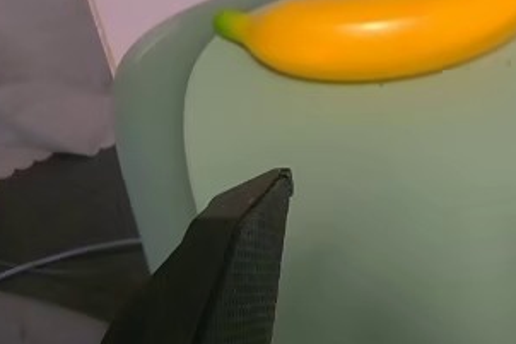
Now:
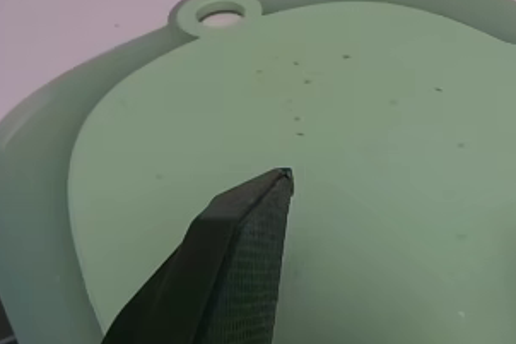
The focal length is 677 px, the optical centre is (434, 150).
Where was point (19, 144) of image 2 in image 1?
[149, 61]
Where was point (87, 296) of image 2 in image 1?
[189, 191]
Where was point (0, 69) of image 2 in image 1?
out of view
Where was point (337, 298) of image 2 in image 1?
[390, 225]
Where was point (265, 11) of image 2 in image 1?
out of view
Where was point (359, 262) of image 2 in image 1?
[414, 199]
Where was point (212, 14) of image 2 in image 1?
out of view
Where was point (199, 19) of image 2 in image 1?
out of view
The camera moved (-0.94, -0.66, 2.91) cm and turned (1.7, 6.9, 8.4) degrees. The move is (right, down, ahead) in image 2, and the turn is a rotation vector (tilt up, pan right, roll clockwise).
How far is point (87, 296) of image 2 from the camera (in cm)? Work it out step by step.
In image 1: (189, 191)
Lens distortion: small
Without the rotation = (189, 191) rotated by (-1.7, -6.9, -8.4) degrees = (102, 257)
Disparity in y = 257 − 296 = -39 px
Pixels from centre = 257 − 150 = 107 px
Depth = (focal length × move down − pixels from centre × move ahead) / disparity = (677 × (-0.66) − 107 × 2.91) / (-39) = (-446.82 − 311.37) / (-39) = -758.19 / (-39) = 19.4 cm
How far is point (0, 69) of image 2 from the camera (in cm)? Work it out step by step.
In image 1: out of view, so can't triangulate
Estimated depth ≈ 25.5 cm
